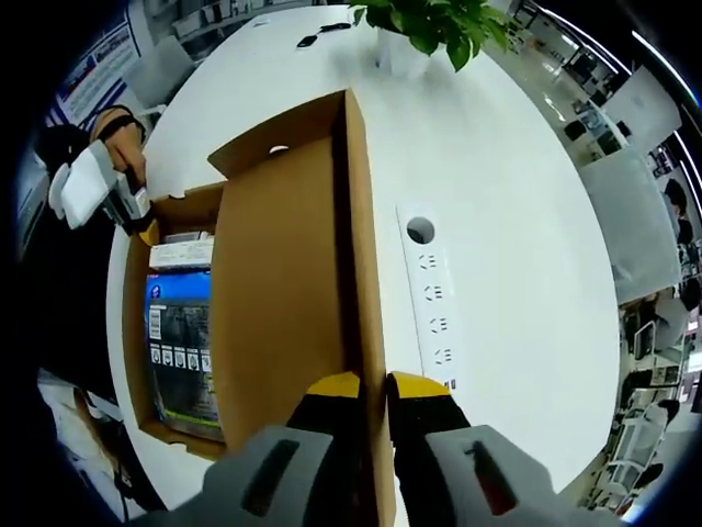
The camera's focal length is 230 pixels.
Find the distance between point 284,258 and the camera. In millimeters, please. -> 157 millimeters
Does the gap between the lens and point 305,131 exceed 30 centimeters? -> Nope
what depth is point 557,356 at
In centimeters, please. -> 28.0 centimeters
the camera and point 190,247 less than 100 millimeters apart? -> Nope
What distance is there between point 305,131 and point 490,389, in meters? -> 0.378 meters
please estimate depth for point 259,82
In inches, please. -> 14.6 inches
